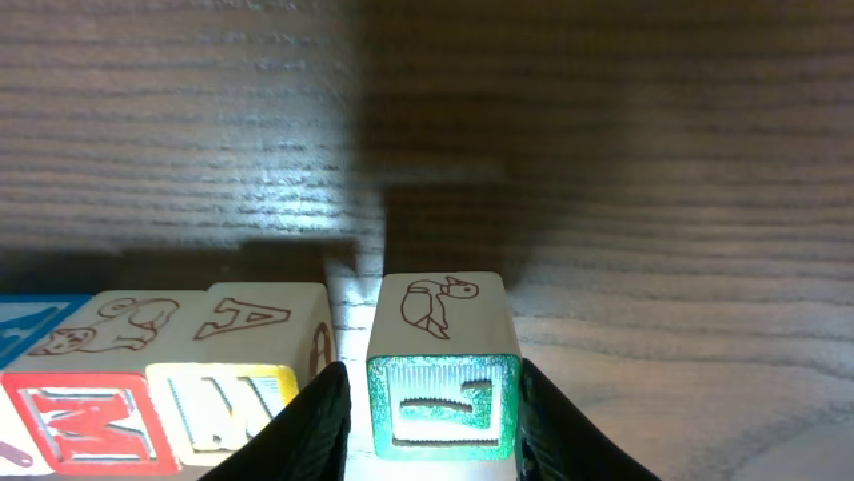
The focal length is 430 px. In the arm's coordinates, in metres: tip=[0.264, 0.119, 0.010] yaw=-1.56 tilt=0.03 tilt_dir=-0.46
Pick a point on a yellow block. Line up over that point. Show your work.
Yellow block: pixel (240, 400)
Going straight down, the gripper lands at: (422, 397)
Gap right in the image ≈ -0.036 m
Gap up in the image ≈ 0.005 m
Image right, in the arm's axes = (cos(yaw), sin(yaw)) = (cos(-1.56), sin(-1.56)) = (0.011, -1.000)
Image up, in the arm's axes = (-sin(yaw), cos(yaw)) = (1.000, 0.011)
Move = gap right × image right + gap up × image up = -0.036 × (0.011, -1.000) + 0.005 × (1.000, 0.011) = (0.005, 0.036) m
Goal = tip + move = (0.264, 0.119) + (0.005, 0.036) = (0.269, 0.155) m
Distance to move = √(0.005² + 0.036²) = 0.036 m
Lined up before the move (within 0.02 m)? 0.036 ≥ 0.02, so no
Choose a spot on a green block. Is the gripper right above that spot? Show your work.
Green block: pixel (441, 400)
Going straight down, the gripper lands at: (422, 397)
Gap right in the image ≈ 0.004 m
Gap up in the image ≈ 0.007 m
Image right, in the arm's axes = (cos(yaw), sin(yaw)) = (cos(-1.56), sin(-1.56)) = (0.011, -1.000)
Image up, in the arm's axes = (-sin(yaw), cos(yaw)) = (1.000, 0.011)
Move = gap right × image right + gap up × image up = 0.004 × (0.011, -1.000) + 0.007 × (1.000, 0.011) = (0.007, -0.004) m
Goal = tip + move = (0.264, 0.119) + (0.007, -0.004) = (0.271, 0.115) m
Distance to move = √(0.007² + (-0.004)²) = 0.008 m
Lined up (within 0.02 m)? 0.008 < 0.02, so yes
